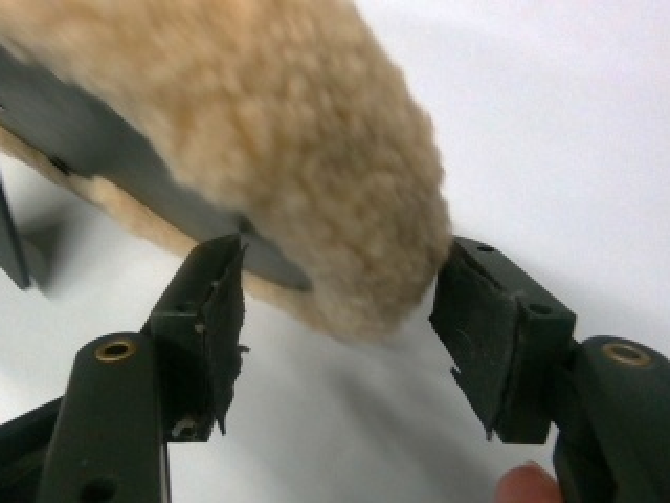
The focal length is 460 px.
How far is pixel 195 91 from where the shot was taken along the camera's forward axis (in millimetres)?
61

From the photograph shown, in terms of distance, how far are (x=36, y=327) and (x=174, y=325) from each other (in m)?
0.126

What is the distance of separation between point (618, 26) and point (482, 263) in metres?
0.185

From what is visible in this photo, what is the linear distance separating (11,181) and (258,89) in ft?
0.639

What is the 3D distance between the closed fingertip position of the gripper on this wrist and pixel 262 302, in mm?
48

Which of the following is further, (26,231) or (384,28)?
(384,28)

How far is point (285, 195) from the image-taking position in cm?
7.0

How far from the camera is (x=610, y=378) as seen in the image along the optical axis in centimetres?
6.3

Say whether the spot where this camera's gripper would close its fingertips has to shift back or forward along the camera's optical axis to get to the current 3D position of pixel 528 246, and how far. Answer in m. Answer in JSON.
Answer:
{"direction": "forward", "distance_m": 0.045}

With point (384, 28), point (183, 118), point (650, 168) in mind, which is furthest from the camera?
point (384, 28)

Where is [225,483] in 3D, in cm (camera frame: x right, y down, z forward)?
(-3.1, 6.6, 12.7)

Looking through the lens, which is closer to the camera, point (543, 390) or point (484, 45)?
point (543, 390)

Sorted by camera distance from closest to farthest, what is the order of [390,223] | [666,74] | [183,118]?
[183,118] < [390,223] < [666,74]

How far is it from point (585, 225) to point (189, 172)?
14.1cm

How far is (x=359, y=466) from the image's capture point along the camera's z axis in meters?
0.127

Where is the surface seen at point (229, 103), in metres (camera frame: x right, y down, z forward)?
(-0.015, -0.021, 0.063)

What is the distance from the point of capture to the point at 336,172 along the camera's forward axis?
7.2 cm

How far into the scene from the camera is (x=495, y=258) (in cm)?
8.9

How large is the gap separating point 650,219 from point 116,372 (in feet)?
0.551

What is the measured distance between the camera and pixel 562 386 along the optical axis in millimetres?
71

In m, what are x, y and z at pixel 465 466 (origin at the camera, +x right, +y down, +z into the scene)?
(0.035, 0.058, 0.125)

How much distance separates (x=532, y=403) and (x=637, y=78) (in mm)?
174

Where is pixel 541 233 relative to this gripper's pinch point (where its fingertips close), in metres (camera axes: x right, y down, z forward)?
(0.070, -0.012, 0.047)

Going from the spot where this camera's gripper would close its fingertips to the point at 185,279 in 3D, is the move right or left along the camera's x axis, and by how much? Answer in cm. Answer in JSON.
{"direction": "left", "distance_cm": 2.5}

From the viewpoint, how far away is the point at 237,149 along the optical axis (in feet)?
0.212

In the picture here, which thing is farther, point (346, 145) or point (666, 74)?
point (666, 74)

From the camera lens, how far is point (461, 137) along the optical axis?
185mm
